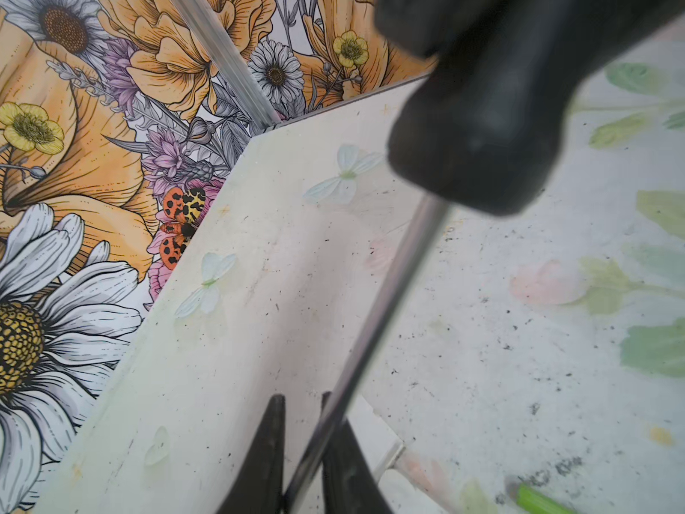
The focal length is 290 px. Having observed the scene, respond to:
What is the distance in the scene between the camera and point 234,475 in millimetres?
238

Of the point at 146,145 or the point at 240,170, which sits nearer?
the point at 146,145

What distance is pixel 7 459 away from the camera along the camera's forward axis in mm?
301

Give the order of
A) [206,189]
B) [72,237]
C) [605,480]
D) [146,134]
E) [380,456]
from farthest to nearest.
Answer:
[206,189] → [146,134] → [72,237] → [380,456] → [605,480]

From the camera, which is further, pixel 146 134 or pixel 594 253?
pixel 146 134

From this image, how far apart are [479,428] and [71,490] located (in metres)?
0.44

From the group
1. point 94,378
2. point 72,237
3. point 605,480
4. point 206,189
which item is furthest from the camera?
point 206,189

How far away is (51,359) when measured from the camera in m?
0.33

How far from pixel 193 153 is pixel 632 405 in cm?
60.5

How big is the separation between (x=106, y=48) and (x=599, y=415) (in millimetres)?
650

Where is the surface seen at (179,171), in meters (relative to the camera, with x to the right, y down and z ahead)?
(-0.297, -0.146, 0.486)

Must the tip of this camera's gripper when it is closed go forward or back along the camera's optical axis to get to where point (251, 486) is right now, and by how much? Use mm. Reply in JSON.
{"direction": "back", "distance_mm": 33}

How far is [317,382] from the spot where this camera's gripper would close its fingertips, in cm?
16.6

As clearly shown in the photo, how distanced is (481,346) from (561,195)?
134 millimetres

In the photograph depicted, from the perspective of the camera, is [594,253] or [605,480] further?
[594,253]

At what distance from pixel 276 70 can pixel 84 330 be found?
547mm

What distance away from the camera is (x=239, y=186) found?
20.20 inches

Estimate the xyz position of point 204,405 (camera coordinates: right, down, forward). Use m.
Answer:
(-0.145, 0.144, 0.288)

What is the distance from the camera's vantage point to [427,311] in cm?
24.7

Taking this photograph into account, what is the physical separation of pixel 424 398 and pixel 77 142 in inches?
20.03

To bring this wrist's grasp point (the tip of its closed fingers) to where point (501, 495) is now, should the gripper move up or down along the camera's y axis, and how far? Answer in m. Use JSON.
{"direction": "down", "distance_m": 0.074}

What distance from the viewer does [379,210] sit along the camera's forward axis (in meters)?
0.33

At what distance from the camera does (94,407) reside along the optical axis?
36.2cm

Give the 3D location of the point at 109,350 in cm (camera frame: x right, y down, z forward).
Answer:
(-34.7, 13.1, 39.3)

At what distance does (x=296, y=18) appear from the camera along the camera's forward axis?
1.591 feet

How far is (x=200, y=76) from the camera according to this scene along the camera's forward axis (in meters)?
0.52

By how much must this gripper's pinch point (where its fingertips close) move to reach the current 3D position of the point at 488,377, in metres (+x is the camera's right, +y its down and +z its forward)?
(0.107, 0.026, 0.112)
